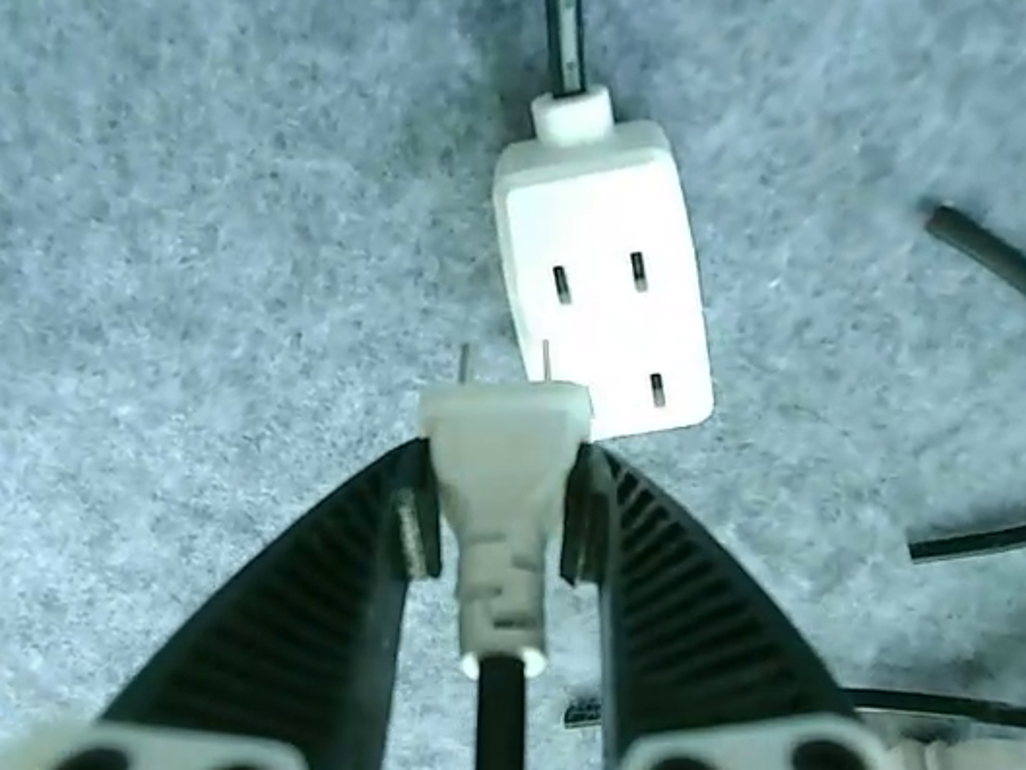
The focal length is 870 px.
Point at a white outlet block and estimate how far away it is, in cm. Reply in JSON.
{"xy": [604, 301], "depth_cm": 13.8}
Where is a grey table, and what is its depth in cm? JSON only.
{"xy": [119, 136], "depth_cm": 15.5}
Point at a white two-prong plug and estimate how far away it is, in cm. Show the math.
Location: (503, 429)
Opposite edges: (505, 385), (505, 654)
Apparent size = 654 - 385 = 269 px
Physical size: about 3.6 cm
Distance = focal length * physical size / apparent size = 870 * 3.6 / 269 = 11.6 cm
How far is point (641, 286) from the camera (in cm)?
13.6
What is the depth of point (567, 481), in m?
0.119
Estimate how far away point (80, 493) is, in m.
0.192
